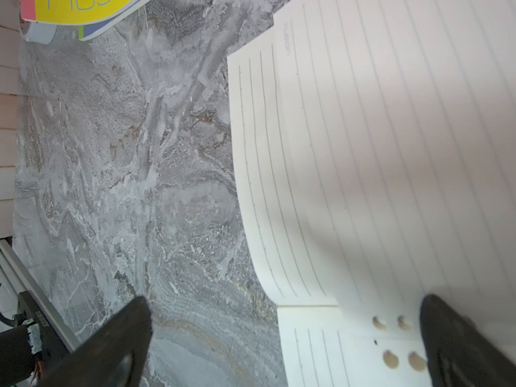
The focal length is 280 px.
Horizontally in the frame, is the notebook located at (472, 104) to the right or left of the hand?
right
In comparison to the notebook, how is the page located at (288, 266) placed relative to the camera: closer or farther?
farther
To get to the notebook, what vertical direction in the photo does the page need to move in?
up
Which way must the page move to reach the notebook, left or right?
right
